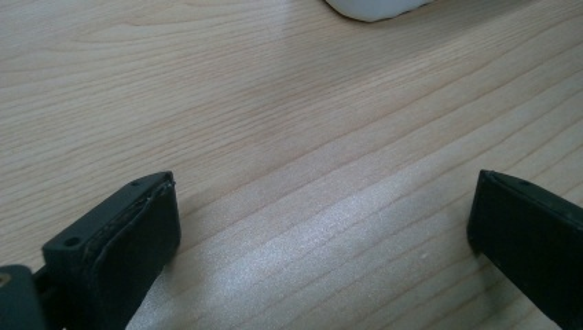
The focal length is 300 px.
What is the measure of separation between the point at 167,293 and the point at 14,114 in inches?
3.86

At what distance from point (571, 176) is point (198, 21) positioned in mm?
167

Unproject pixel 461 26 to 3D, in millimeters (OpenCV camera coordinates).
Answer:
(81, -66, 141)

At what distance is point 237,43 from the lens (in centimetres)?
13.6

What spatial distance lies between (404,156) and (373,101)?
0.088 feet

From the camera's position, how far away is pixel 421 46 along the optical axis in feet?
0.445

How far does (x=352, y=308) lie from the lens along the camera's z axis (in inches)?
3.50

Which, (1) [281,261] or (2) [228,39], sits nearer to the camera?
(1) [281,261]

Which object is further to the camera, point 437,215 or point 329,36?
point 329,36

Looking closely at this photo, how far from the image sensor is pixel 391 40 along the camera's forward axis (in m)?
0.137

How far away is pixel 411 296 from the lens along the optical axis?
9.0cm

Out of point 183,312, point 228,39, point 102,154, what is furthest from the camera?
point 228,39

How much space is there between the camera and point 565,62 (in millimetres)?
131

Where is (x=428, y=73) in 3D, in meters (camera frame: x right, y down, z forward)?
(0.059, -0.040, 0.129)

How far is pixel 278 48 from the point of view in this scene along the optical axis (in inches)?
5.31

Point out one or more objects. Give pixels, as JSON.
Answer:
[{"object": "holder", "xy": [374, 7]}]

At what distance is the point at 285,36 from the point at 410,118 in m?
0.068

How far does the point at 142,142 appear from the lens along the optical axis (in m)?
0.114
